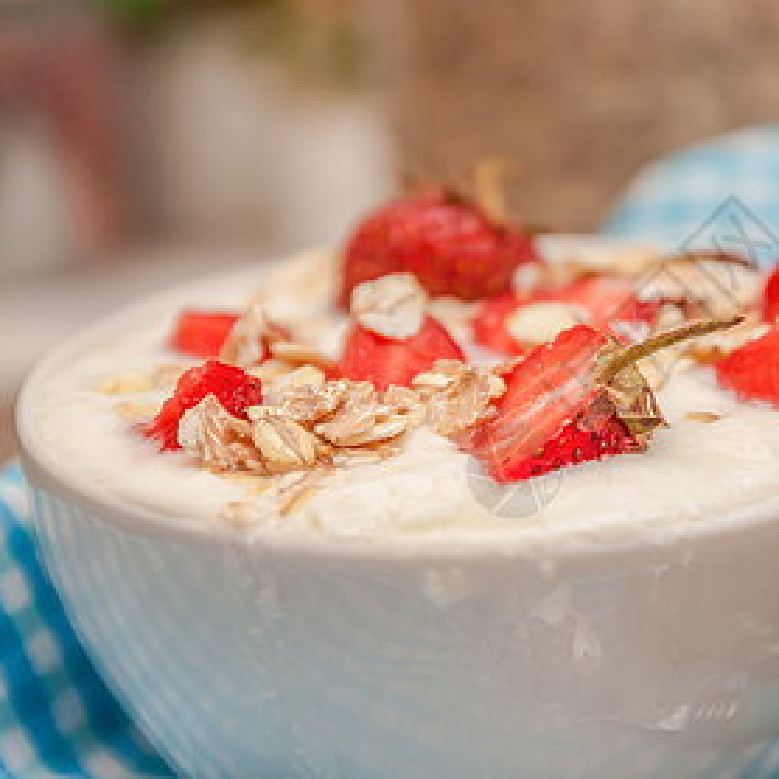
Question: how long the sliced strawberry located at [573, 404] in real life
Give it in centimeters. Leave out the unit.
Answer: 3.8

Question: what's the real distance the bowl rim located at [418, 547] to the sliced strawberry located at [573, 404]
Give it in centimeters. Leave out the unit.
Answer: 3.0

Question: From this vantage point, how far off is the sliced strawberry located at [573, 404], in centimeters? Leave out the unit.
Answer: 28.1

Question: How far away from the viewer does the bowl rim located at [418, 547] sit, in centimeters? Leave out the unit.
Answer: 26.3

